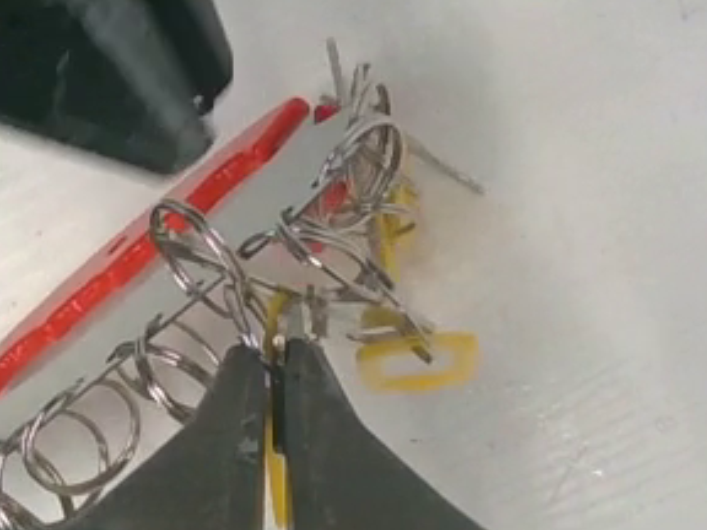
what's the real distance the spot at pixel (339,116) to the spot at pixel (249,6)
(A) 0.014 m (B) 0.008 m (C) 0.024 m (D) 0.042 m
D
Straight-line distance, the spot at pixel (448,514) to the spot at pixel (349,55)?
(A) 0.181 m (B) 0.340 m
A
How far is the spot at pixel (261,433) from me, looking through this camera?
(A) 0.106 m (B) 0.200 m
A
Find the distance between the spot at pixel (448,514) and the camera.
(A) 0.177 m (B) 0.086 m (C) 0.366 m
B
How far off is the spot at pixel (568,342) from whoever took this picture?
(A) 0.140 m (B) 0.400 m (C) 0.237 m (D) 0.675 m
C
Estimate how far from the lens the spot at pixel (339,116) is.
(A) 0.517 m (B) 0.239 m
B
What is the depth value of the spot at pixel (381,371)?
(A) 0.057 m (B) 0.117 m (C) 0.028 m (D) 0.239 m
D
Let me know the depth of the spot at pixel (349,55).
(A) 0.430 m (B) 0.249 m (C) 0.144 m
B
